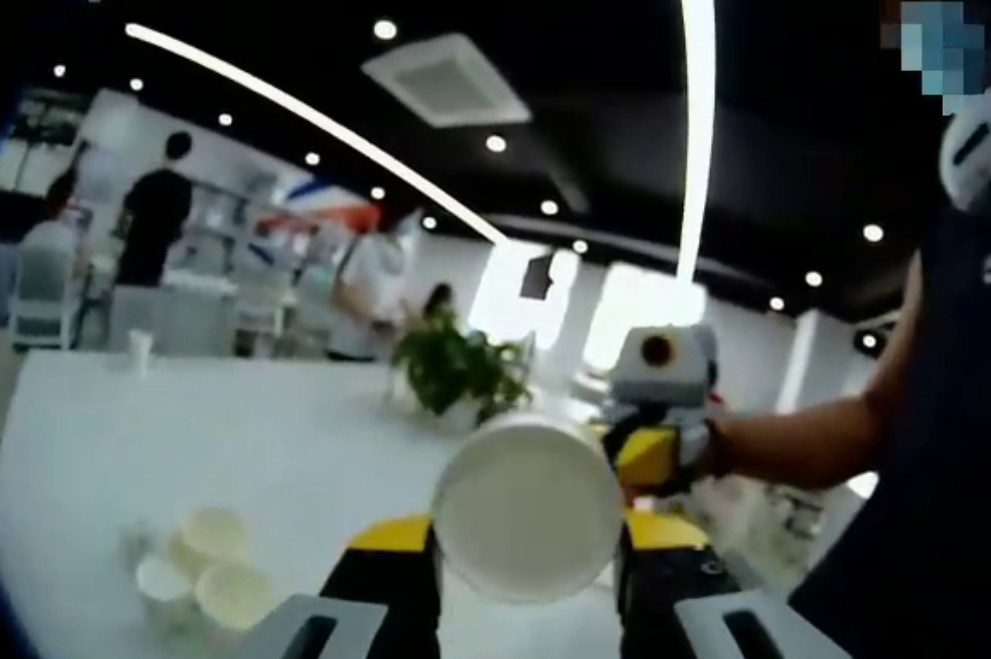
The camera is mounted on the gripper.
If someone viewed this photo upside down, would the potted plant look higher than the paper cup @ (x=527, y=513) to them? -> no
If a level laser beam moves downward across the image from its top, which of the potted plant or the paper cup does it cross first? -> the potted plant
